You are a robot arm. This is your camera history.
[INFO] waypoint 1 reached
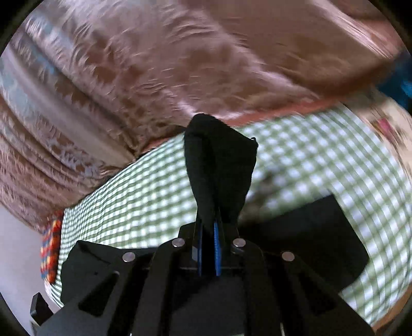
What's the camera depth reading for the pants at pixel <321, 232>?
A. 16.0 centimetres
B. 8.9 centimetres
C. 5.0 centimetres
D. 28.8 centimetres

A

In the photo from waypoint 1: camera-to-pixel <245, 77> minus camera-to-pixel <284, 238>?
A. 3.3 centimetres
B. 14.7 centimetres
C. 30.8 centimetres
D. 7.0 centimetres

D

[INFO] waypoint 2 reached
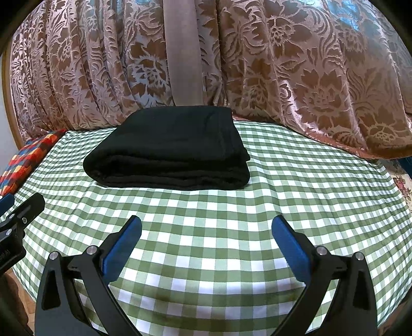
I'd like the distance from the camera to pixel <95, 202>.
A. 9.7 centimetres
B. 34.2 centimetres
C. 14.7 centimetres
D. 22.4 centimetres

D

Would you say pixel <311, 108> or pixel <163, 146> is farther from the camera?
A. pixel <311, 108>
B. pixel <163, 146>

A

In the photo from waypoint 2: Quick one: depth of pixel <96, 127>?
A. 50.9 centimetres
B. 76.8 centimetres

A

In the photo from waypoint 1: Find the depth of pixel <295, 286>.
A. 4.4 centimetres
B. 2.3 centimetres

A

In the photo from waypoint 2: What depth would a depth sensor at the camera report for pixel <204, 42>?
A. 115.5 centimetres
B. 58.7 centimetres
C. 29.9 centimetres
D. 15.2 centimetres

C

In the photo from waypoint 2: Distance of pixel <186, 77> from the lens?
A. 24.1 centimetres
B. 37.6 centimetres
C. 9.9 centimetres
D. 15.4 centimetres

B

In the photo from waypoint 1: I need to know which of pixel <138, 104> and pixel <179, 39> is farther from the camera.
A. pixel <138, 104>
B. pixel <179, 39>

A

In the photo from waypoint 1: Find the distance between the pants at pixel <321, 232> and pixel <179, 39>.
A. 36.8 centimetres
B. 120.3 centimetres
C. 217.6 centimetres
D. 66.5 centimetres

A

